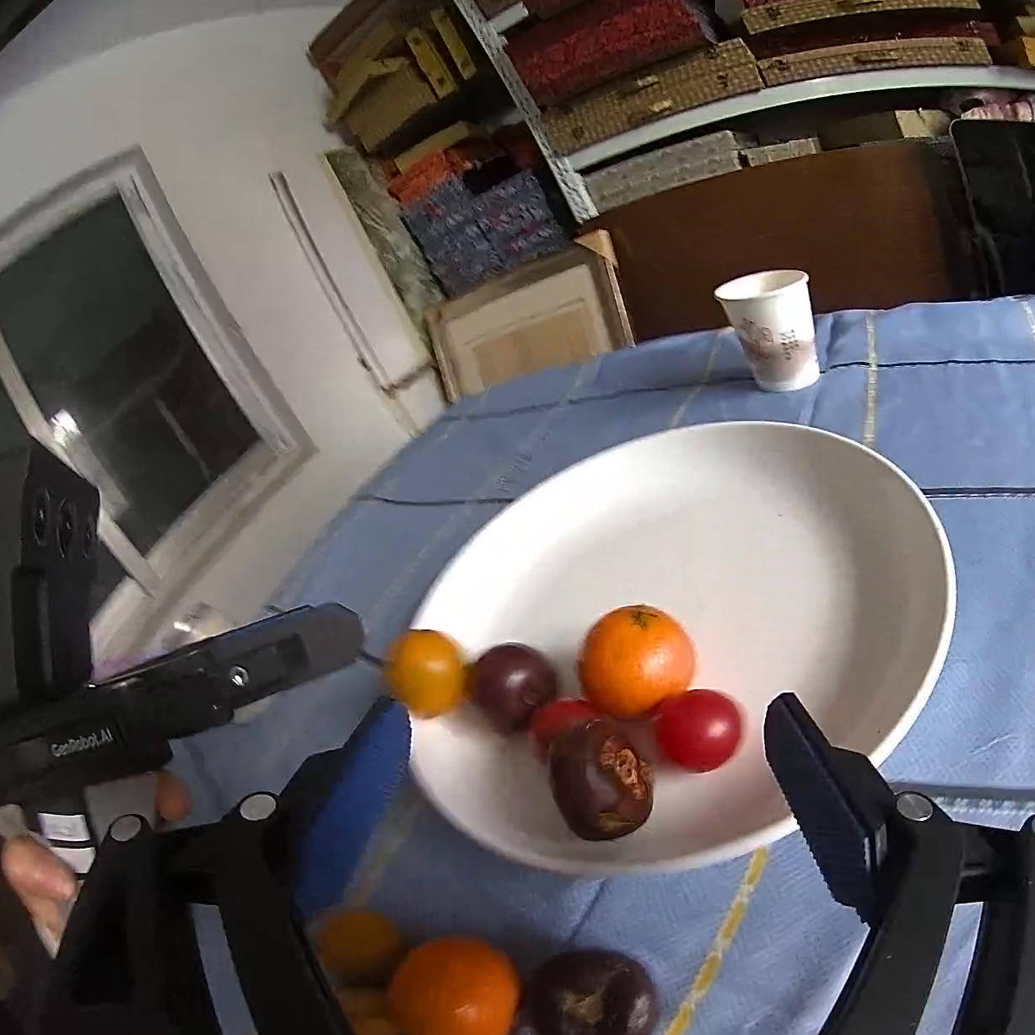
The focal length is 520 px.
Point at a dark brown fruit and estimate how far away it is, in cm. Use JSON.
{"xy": [588, 1001], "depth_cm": 11.6}
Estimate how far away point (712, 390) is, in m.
0.420
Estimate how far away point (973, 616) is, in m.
0.175
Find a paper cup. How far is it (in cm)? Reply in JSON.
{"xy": [766, 304], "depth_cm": 32.3}
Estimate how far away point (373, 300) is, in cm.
135.1
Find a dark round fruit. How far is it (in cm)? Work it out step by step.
Location: (513, 678)
Endpoints: (482, 710), (542, 654)
Apparent span = √((542 − 482)² + (710 − 654)²) = 82 px
Real span ≈ 3.5 cm
Distance from the camera = focal length × real span / apparent span = 520 × 3.5 / 82 = 22.2 cm
